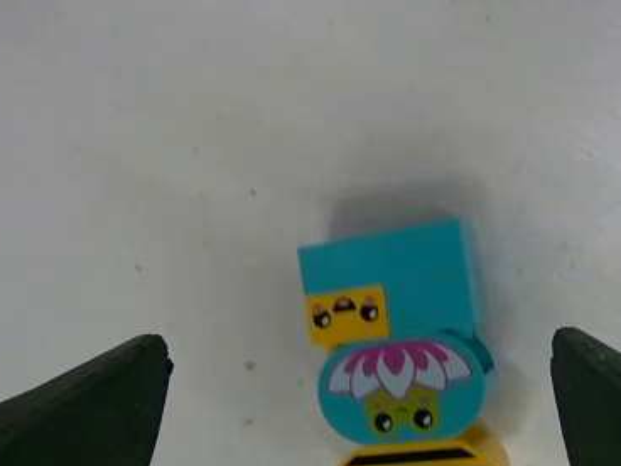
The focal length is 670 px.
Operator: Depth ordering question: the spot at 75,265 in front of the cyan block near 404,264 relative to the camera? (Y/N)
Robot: N
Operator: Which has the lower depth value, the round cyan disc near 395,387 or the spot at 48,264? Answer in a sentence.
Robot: Comparing the round cyan disc near 395,387 with the spot at 48,264, the nearer to the camera is the round cyan disc near 395,387.
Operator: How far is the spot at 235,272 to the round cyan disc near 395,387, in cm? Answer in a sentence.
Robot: The spot at 235,272 and the round cyan disc near 395,387 are 9.8 centimetres apart.
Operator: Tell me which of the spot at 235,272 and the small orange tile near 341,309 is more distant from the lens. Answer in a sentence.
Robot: Checking the spot at 235,272 against the small orange tile near 341,309, the farther from the camera turns out to be the spot at 235,272.
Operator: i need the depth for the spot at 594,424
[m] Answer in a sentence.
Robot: The z-distance from the camera to the spot at 594,424 is 0.112 metres.
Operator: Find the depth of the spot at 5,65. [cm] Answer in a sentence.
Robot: The camera sees the spot at 5,65 at a depth of 33.6 centimetres.
